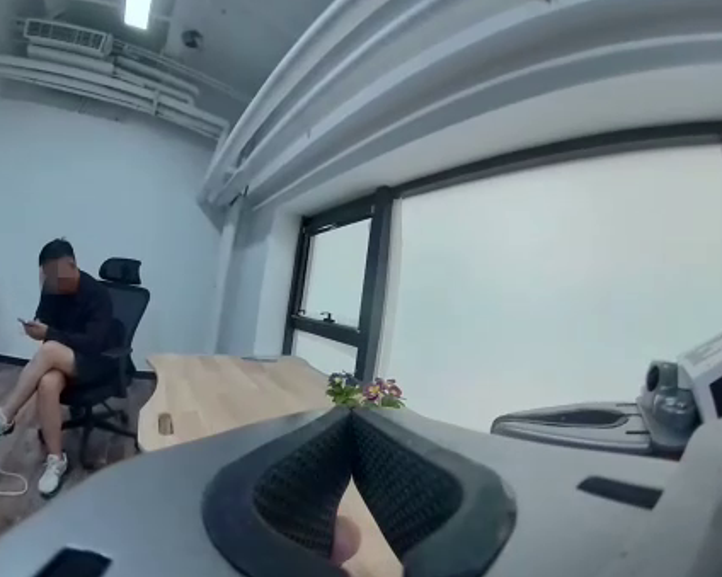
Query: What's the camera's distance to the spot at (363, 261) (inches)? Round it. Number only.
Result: 63
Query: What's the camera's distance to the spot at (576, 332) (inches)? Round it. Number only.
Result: 31
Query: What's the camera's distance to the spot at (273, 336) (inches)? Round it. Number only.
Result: 76
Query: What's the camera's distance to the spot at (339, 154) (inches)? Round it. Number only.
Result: 54
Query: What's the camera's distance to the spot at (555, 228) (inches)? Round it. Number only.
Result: 34
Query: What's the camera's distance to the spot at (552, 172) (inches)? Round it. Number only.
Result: 35
